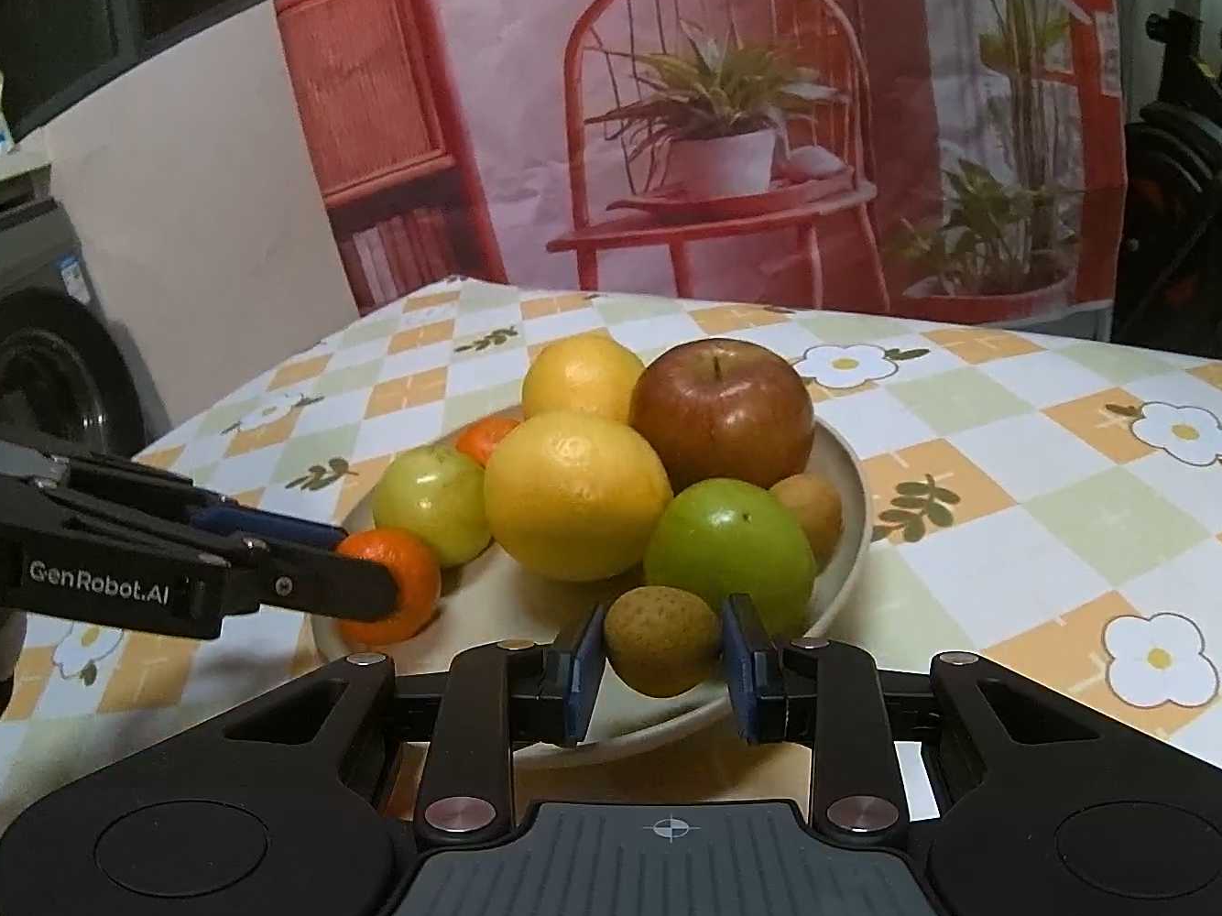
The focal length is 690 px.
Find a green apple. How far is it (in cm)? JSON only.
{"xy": [729, 551], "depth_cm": 17.8}
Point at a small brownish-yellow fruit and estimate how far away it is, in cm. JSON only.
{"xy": [663, 638], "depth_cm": 13.3}
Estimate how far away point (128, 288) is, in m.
1.000
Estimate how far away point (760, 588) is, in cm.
17.5
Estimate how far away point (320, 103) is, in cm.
70.1
